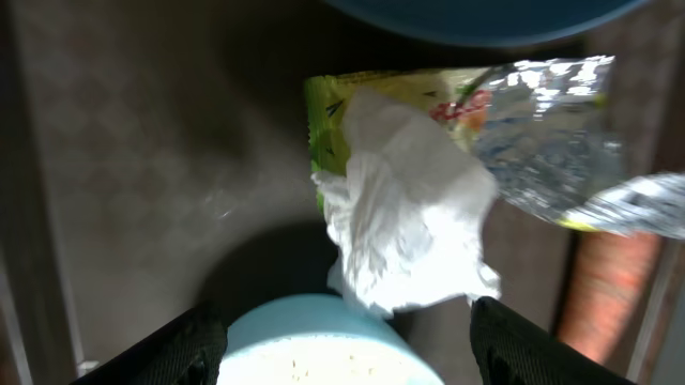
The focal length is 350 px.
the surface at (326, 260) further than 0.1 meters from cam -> yep
